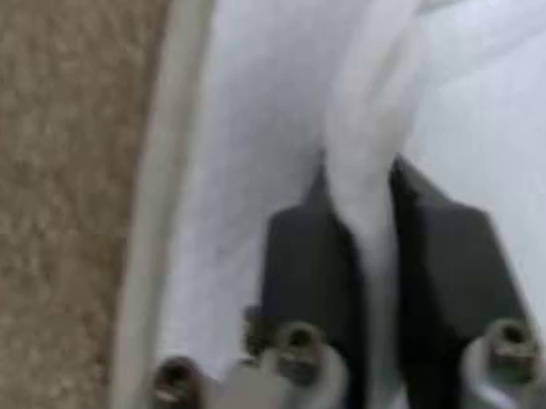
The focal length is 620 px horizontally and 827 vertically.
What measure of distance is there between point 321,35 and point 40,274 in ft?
0.220

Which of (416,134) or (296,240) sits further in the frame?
(416,134)

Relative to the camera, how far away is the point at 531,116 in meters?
0.144

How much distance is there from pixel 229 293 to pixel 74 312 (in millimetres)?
31

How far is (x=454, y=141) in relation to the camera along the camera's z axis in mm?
141

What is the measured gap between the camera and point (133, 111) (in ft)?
0.421

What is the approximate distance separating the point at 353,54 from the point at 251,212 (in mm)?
33

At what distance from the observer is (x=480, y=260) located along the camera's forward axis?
10.0 cm

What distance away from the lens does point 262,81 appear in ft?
0.426

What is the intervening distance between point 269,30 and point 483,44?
0.050 m

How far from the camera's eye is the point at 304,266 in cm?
10.4

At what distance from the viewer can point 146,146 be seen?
0.129 metres

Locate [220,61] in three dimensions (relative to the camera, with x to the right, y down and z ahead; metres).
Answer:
(-0.010, -0.022, 0.128)

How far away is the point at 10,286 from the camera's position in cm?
12.2

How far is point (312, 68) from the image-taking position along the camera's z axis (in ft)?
0.431

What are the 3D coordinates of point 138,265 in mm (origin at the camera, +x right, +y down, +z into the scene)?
(-27, 9, 129)

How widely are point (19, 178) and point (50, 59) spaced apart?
1.8cm

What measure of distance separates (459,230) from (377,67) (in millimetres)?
36

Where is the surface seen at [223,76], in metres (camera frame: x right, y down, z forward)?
(-0.010, -0.020, 0.128)
